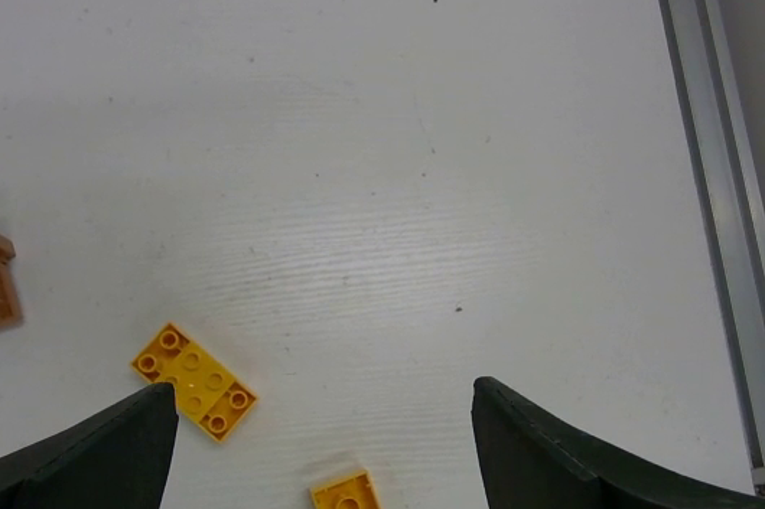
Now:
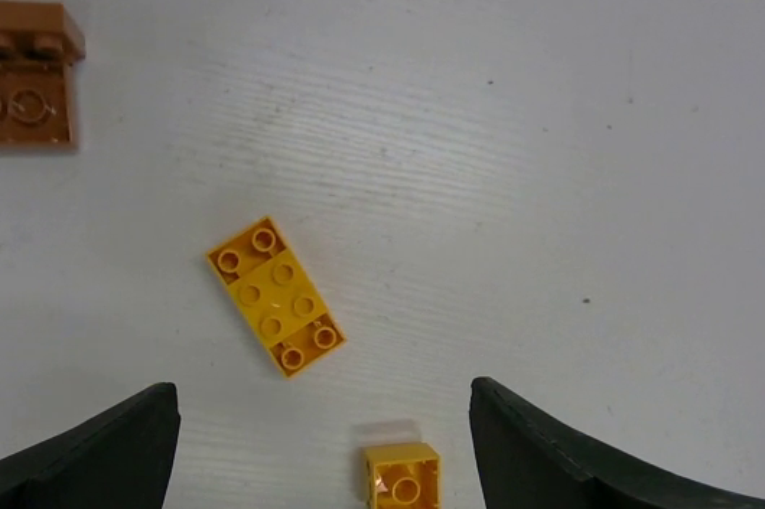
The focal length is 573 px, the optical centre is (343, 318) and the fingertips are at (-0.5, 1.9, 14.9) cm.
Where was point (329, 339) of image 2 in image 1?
[243, 400]
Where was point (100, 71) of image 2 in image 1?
[28, 261]
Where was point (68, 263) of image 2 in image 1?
[32, 405]
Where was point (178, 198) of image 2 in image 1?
[104, 331]
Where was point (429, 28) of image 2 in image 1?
[258, 154]
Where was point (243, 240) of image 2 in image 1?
[155, 345]
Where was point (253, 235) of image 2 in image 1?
[160, 339]
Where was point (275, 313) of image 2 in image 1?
[193, 392]
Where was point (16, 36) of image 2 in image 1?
out of view
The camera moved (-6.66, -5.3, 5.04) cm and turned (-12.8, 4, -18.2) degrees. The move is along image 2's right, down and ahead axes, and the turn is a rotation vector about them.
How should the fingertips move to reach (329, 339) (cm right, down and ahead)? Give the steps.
In image 1: (243, 400)
Lens distortion: small
Corrected for the turn = (243, 400) rotated by (12.8, -4, 18.2) degrees = (201, 231)
Disparity in x = 201 − 329 = -128 px
Pixels from centre = 201 − 343 = -142 px
Depth = (focal length × move right − pixels from centre × move ahead) ÷ disparity = (573 × (-6.66) − (-142) × 5.04) ÷ (-128) = (-3816.18 − (-715.68)) ÷ (-128) = -3100.5 ÷ (-128) = 24.2 cm
Right of the camera = (x − centre x) × depth ÷ focal length = (329 − 343) × 24.2 ÷ 573 = -0.6 cm
Down from the camera = (y − centre y) × depth ÷ focal length = (339 − 318) × 24.2 ÷ 573 = 0.9 cm
Offset = (right, down, depth) − fingertips = (-0.6, 0.9, 24.2) − (-0.5, 1.9, 14.9) = (-0.1, -1.0, 9.3) cm
Between the fingers? no
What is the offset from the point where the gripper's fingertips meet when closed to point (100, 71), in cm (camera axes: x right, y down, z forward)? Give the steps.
In image 1: (28, 261)
Lens distortion: small
Corrected for the turn = (28, 261) rotated by (12.8, -4, 18.2) degrees = (9, 7)
Disparity in x = 9 − 100 = -91 px
Pixels from centre = 9 − 343 = -334 px
Depth = (focal length × move right − pixels from centre × move ahead) ÷ disparity = (573 × (-6.66) − (-334) × 5.04) ÷ (-91) = (-3816.18 − (-1683.36)) ÷ (-91) = -2132.82 ÷ (-91) = 23.4 cm
Right of the camera ≈ -10.1 cm
Down from the camera ≈ -10.3 cm
Offset = (right, down, depth) − fingertips = (-10.1, -10.3, 23.4) − (-0.5, 1.9, 14.9) = (-9.6, -12.2, 8.5) cm
Between the fingers? no
